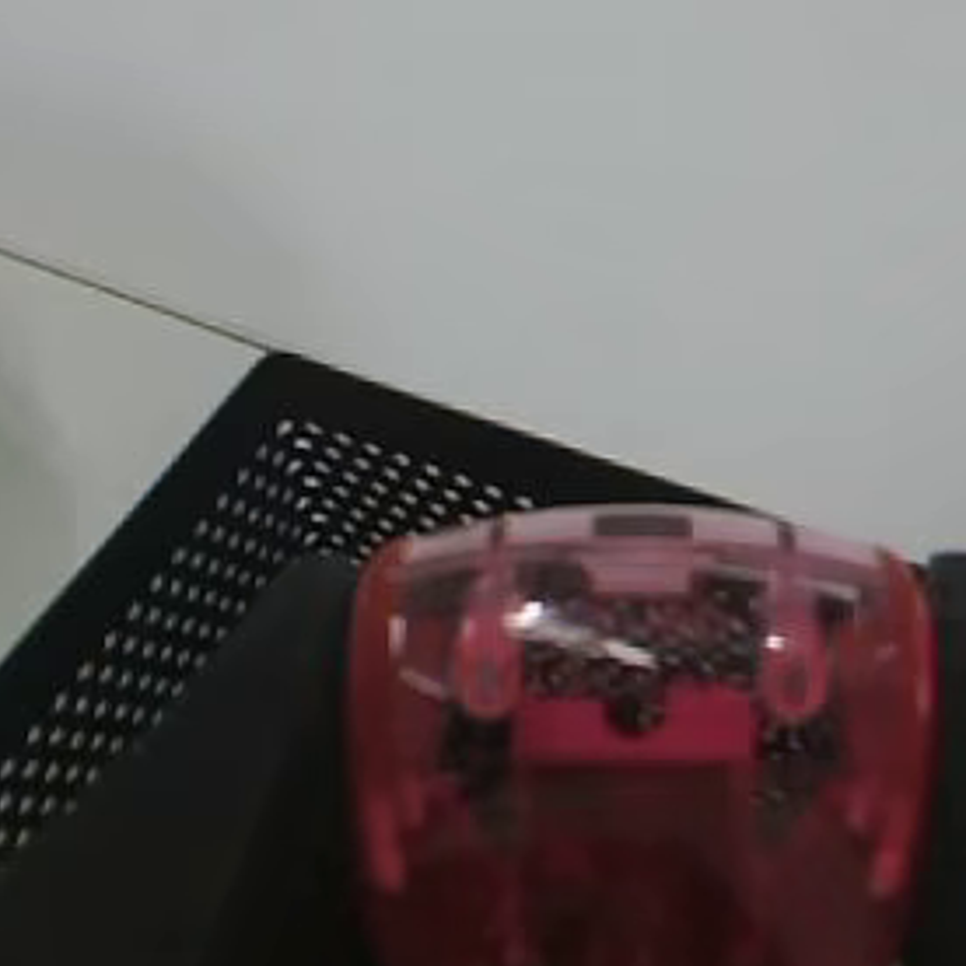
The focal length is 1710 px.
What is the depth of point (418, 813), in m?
0.097
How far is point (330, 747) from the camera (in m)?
0.097
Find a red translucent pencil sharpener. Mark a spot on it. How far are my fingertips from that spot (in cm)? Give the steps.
Where the fingertips would meet: pixel (626, 603), depth ≈ 12.1 cm
Red translucent pencil sharpener: pixel (638, 817), depth ≈ 9.7 cm
Ahead = object depth - fingertip depth = 9.7 - 12.1 = -2.4 cm
Right of the fingertips ≈ 0.1 cm
Down from the fingertips ≈ 0.7 cm
Straight-line distance = √(ahead² + right² + down²) = √((-2.4)² + 0.1² + 0.7²) = 2.5 cm
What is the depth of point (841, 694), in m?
0.099
